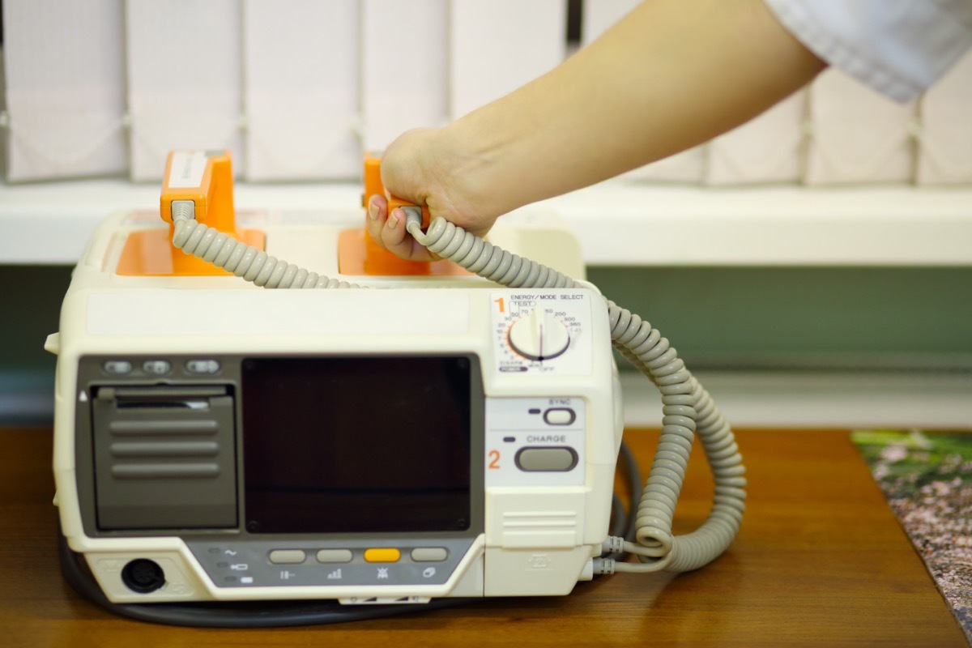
### the black cable located at <300, 607>, width
About 0.011 m.

### The medical device located at <358, 409>, length end to end?
About 0.371 m.

### Would you say the display screen located at <356, 445> is wider than 0.3 m? Reply YES or NO.
NO.

### Report the point-to-point distance between the black cable located at <300, 607> and the medical device located at <358, 409>.
About 0.123 m.

